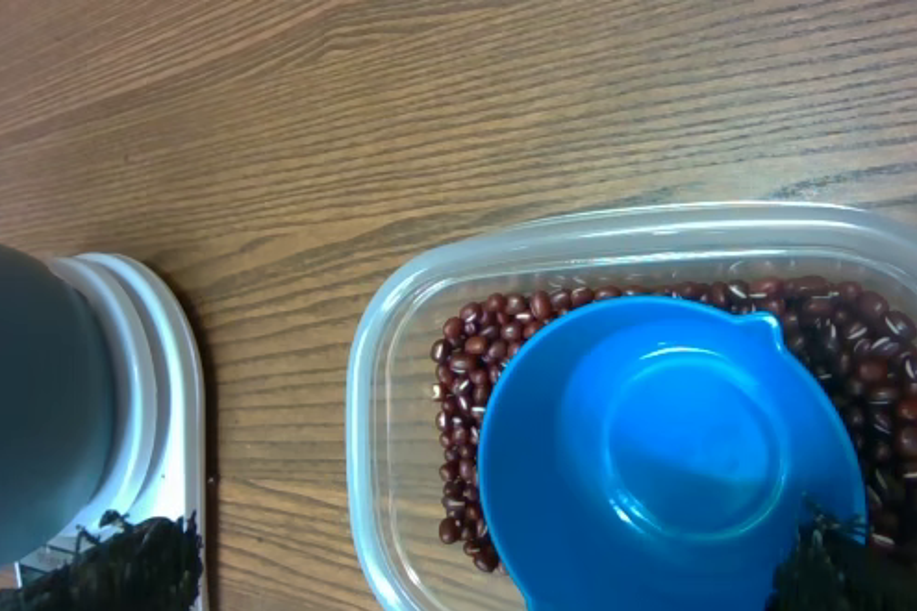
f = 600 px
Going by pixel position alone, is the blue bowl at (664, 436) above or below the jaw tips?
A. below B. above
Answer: B
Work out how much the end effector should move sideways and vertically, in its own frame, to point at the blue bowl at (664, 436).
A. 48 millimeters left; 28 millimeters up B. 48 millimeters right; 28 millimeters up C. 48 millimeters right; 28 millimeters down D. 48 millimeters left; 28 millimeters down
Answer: C
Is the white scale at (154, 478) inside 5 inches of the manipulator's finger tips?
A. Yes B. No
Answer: B
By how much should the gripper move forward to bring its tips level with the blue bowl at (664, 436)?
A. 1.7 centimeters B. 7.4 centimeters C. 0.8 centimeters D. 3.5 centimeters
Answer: B
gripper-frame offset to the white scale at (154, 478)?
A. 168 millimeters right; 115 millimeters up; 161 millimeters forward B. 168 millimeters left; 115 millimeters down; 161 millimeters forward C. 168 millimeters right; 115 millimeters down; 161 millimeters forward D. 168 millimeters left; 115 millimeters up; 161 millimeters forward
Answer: B
